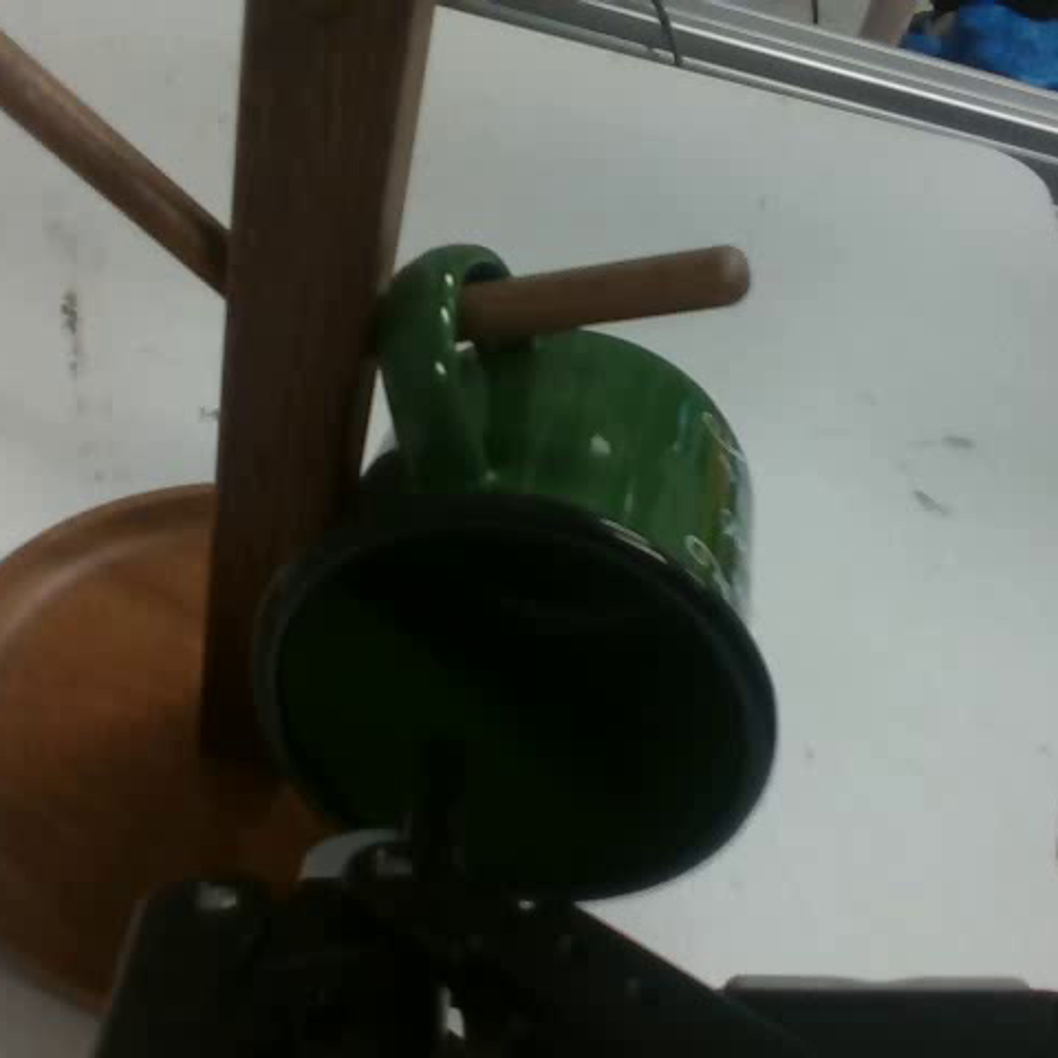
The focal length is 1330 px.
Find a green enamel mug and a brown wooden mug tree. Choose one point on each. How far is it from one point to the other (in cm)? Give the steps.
Green enamel mug: pixel (523, 607), depth ≈ 27.6 cm
Brown wooden mug tree: pixel (87, 761), depth ≈ 29.8 cm
Difference across the image ≈ 10.3 cm
Depth difference = 29.8 − 27.6 = 2.2 cm
Straight-line distance = √(difference across the image² + depth difference²) = √(10.3² + 2.2²) = 10.5 cm
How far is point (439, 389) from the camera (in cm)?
21.3
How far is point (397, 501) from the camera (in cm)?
21.8
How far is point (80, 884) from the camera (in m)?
0.279
